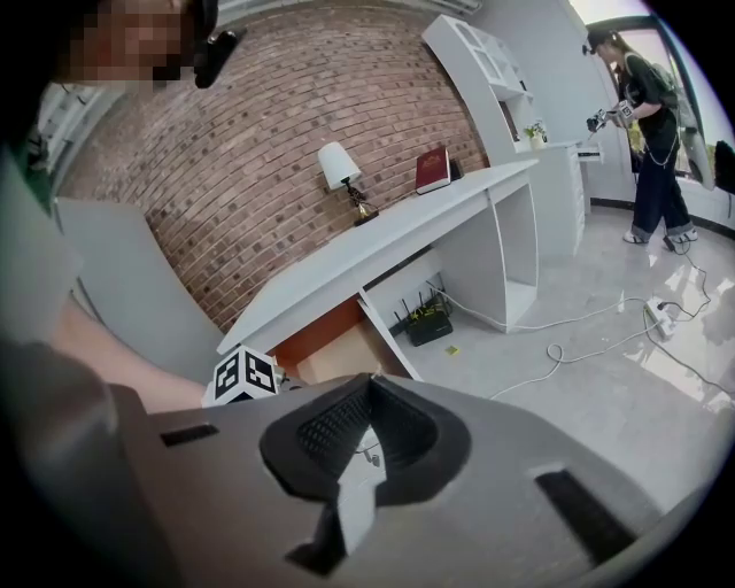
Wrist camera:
Is a red book visible?
=> yes
what is distance of the lamp to the camera
In metres, please. Leave out the unit.
=> 0.64
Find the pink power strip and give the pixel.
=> not found
